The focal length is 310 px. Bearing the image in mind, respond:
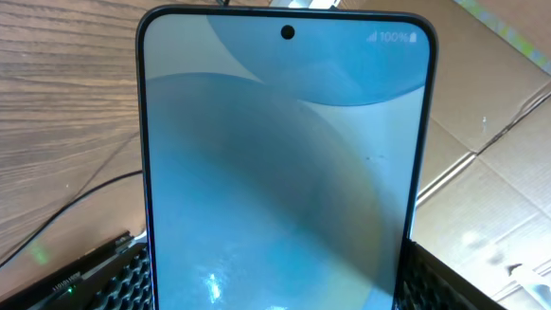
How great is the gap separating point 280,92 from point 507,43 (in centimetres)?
82.7

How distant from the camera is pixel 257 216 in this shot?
0.288 feet

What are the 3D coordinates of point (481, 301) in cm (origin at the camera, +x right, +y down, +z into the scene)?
(4.4, 3.1, 6.7)

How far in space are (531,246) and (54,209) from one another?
989mm

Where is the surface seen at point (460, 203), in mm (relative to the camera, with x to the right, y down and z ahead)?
(470, 123, 790)

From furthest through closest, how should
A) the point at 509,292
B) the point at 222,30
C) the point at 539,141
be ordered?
the point at 509,292
the point at 539,141
the point at 222,30

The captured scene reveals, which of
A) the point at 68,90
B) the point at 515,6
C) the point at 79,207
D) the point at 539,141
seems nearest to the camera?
the point at 68,90

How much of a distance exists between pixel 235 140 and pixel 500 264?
0.965 meters

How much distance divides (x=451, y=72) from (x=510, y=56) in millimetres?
119

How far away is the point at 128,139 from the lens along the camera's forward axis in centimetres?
34.9

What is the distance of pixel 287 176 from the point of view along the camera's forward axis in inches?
3.34

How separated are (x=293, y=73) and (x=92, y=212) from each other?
433mm

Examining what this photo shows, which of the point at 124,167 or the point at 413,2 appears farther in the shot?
the point at 413,2

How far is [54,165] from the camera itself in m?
0.279

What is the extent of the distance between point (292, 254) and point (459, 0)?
0.804m

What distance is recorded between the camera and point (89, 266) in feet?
1.654

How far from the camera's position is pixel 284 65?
78mm

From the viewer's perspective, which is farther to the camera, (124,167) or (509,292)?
(509,292)

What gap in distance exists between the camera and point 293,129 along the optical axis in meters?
0.081

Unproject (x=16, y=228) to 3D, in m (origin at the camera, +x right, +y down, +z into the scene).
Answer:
(-0.263, 0.075, 0.304)

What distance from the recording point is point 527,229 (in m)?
0.761

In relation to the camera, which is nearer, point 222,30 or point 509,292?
point 222,30

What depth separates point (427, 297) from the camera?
8.3cm
